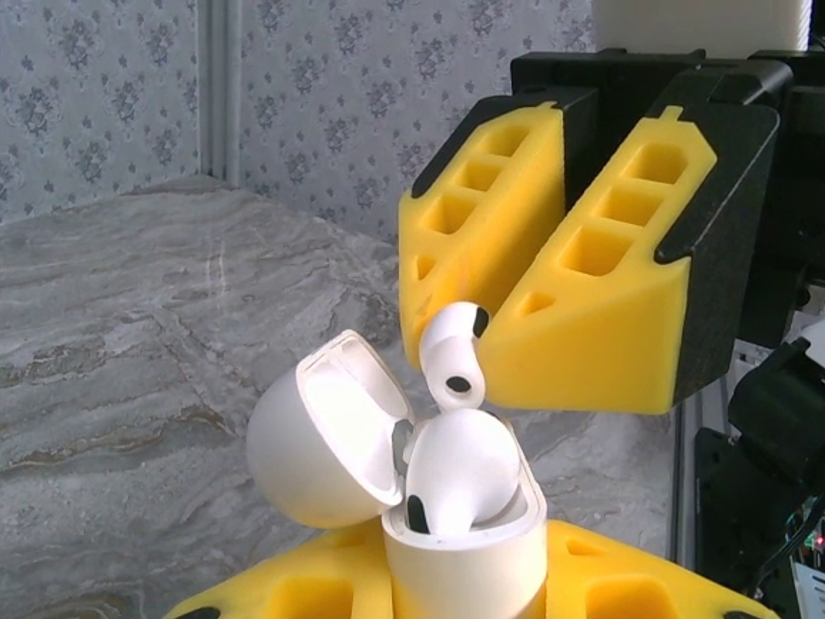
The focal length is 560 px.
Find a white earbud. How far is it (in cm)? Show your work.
Pixel: (465, 462)
Edge pixels: (455, 535), (471, 410)
Span in pixels = √((471 − 455)² + (535 − 410)²) = 126 px
Physical span ≈ 1.6 cm
Depth = focal length × physical span / span in pixels = 560 × 1.6 / 126 = 7.1 cm
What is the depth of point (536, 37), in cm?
64.7
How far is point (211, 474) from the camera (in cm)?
37.8
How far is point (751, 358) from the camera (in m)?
0.714
